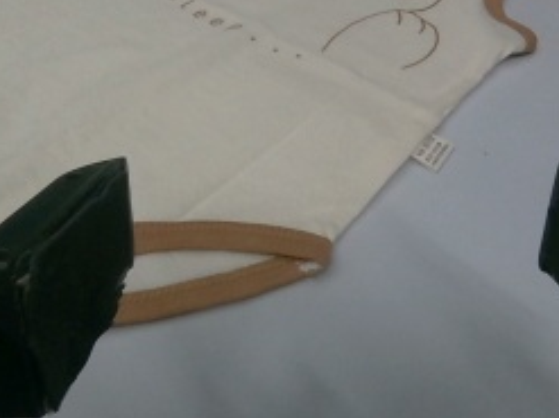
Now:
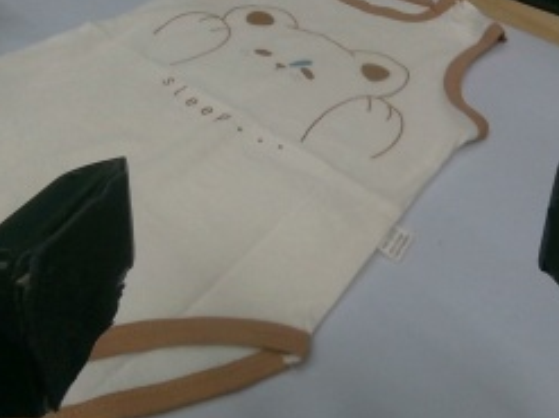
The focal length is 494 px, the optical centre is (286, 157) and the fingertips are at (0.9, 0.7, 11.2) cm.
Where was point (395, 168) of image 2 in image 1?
[430, 78]
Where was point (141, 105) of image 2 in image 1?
[143, 16]
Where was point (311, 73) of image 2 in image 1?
out of view
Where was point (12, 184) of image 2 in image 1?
out of view
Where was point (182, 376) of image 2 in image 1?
[177, 282]
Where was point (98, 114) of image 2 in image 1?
[95, 23]
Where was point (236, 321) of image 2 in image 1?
[244, 227]
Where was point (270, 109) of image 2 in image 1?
[287, 21]
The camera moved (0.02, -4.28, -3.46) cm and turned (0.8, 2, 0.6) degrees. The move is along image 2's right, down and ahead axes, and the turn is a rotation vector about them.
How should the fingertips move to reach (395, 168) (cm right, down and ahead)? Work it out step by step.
Same point in image 1: (430, 78)
Lens distortion: small
Without the rotation = (430, 78) rotated by (-0.8, -2, -0.6) degrees = (410, 84)
Shift in y = 84 - 168 = -84 px
Pixels from centre = 84 - 157 = -73 px
Depth = (focal length · move down - pixels from centre · move ahead) / shift = (494 · (-4.28) - (-73) · (-3.46)) / (-84) = (-2114.32 - 252.58) / (-84) = -2366.9 / (-84) = 28.2 cm
Right of the camera = (x - centre x) · depth / focal length = (395 - 286) · 28.2 / 494 = 6.2 cm
Down from the camera = (y - centre y) · depth / focal length = (168 - 157) · 28.2 / 494 = 0.6 cm
Offset = (right, down, depth) - fingertips = (6.2, 0.6, 28.2) - (0.9, 0.7, 11.2) = (5.3, -0.1, 17.0) cm
Between the fingers? no
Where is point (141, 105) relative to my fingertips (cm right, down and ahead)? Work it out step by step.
Same point in image 1: (143, 16)
Lens distortion: small
Without the rotation = (143, 16) rotated by (-0.8, -2, -0.6) degrees = (123, 24)
Shift in y = 24 - 105 = -81 px
Pixels from centre = 24 - 157 = -133 px
Depth = (focal length · move down - pixels from centre · move ahead) / shift = (494 · (-4.28) - (-133) · (-3.46)) / (-81) = (-2114.32 - 460.18) / (-81) = -2574.5 / (-81) = 31.8 cm
Right of the camera = (x - centre x) · depth / focal length = (141 - 286) · 31.8 / 494 = -9.3 cm
Down from the camera = (y - centre y) · depth / focal length = (105 - 157) · 31.8 / 494 = -3.3 cm
Offset = (right, down, depth) - fingertips = (-9.3, -3.3, 31.8) - (0.9, 0.7, 11.2) = (-10.2, -4.0, 20.6) cm
Between the fingers? no
